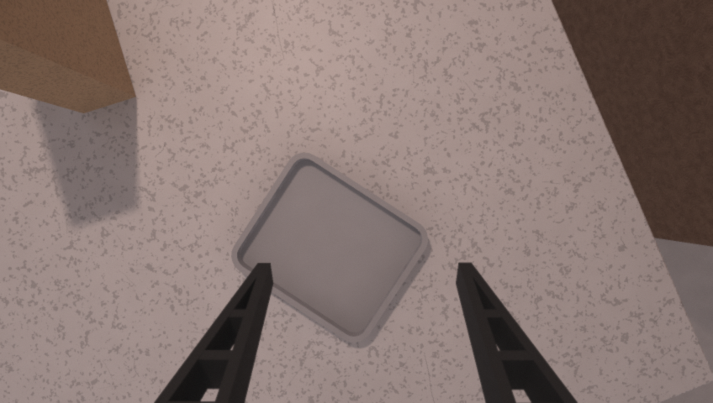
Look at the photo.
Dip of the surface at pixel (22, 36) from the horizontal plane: 90 degrees
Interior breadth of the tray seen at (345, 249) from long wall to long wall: 11 cm
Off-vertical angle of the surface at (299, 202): 90 degrees
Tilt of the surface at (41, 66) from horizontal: 90 degrees
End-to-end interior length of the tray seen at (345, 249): 13 cm
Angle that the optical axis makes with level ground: 88 degrees
